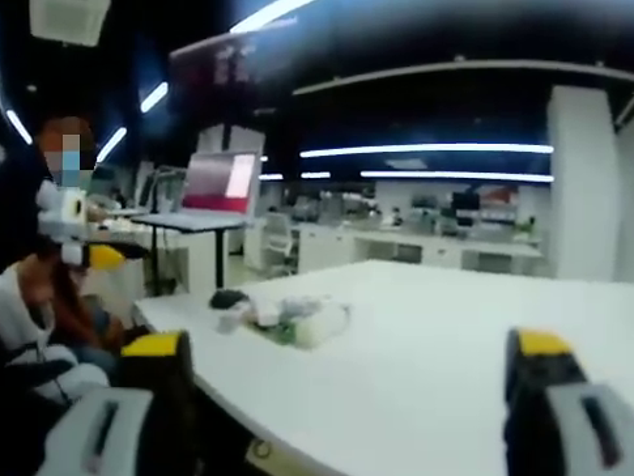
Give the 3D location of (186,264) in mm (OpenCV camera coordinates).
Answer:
(-1090, 236, 2092)

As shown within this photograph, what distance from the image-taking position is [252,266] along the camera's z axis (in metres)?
4.323

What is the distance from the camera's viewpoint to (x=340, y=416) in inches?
10.59

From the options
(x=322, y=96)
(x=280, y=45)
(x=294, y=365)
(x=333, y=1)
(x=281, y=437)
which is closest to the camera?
(x=281, y=437)

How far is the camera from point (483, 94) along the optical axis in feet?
8.885

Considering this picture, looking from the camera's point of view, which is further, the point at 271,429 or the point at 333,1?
the point at 333,1

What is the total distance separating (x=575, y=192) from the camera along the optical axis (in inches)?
70.99

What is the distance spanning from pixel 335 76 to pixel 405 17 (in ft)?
4.813

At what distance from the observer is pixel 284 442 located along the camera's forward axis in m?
0.223

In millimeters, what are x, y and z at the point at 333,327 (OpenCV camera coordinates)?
(29, 168, 494)

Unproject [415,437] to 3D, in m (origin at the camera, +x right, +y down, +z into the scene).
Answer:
(0.095, 0.217, 0.222)

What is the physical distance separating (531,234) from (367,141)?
12.209ft

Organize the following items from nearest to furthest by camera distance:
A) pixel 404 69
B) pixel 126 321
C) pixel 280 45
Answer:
pixel 280 45
pixel 126 321
pixel 404 69

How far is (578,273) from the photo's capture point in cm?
180.0

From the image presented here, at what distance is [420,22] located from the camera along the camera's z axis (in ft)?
5.972

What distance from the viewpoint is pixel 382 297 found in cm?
76.1

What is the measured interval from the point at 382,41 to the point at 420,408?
3042mm

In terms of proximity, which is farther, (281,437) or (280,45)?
(280,45)

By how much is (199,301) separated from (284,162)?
17.368 feet

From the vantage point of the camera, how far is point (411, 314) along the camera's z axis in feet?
2.044

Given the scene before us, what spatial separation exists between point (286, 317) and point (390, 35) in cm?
281.2

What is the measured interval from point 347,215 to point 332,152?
4.606 feet

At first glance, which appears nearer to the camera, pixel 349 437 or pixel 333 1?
pixel 349 437
